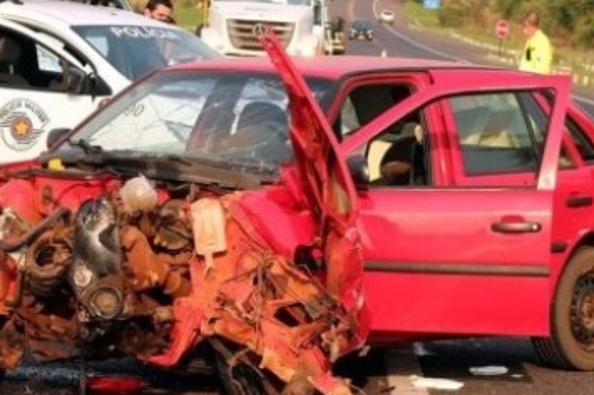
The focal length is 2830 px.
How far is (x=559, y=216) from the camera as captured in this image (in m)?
14.1

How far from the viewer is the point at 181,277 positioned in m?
12.3

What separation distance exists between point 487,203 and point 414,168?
0.52 metres

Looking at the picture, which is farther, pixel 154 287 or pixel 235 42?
pixel 235 42

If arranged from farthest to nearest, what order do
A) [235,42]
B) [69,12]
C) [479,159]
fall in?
[235,42]
[69,12]
[479,159]

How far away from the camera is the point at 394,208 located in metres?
13.0

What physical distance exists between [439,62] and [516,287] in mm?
2148

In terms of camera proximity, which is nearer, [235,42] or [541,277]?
[541,277]

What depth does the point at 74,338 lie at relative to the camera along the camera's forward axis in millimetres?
12371

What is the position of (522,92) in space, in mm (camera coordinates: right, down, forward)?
(1164, -539, 14564)

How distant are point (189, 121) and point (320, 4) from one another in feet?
139

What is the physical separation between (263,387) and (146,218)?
3.00ft

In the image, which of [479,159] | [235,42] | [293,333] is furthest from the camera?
[235,42]

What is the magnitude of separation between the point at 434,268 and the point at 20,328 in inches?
74.7

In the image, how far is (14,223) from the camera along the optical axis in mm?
12520

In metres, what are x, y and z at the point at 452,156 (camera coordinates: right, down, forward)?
(0.75, -0.20, 13.63)

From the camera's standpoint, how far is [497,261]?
1315 centimetres

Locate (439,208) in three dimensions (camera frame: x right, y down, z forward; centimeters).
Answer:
(66, 5, 1312)

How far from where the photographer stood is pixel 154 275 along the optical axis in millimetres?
12101

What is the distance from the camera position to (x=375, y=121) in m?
13.3

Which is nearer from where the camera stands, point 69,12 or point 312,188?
point 312,188

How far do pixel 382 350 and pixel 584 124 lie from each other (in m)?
1.61

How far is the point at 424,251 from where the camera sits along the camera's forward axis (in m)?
12.9
